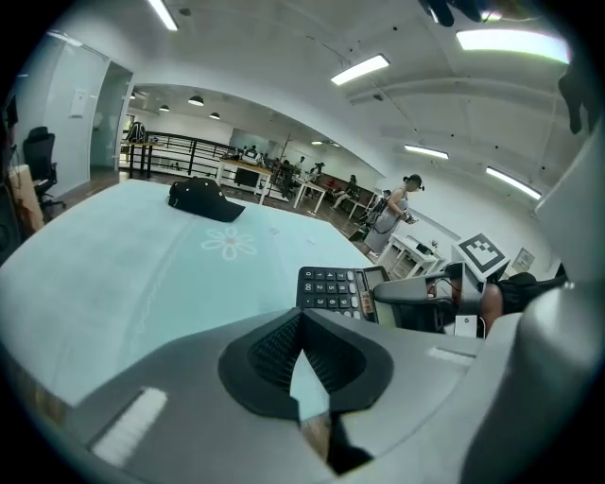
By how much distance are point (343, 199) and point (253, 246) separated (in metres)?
6.048

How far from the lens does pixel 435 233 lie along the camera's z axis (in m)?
3.387

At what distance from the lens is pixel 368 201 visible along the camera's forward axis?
5277 mm

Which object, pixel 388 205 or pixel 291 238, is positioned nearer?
pixel 291 238

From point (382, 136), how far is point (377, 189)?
6.293ft

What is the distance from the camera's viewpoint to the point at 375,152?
4.002 m

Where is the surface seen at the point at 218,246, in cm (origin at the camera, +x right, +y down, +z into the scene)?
(-21.7, 1.6, 33.6)

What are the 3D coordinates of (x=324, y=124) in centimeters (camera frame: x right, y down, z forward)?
(56.6, -304.7, 311.7)

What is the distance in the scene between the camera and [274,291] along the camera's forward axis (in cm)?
29.0

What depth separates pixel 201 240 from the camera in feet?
1.062

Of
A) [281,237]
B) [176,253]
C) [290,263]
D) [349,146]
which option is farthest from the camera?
[349,146]

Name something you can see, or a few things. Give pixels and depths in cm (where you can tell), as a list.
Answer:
- black cap (203, 199): 41.1 cm
- person (403, 203): 171.5 cm
- table (112, 273)
- calculator (336, 288)

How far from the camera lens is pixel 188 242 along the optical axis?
296mm

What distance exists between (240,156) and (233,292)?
2.843 meters

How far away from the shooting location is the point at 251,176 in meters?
3.509

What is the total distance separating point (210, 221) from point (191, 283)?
0.251m

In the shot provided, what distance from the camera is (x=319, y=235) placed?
0.664 meters

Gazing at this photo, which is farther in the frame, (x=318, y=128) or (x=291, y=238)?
(x=318, y=128)
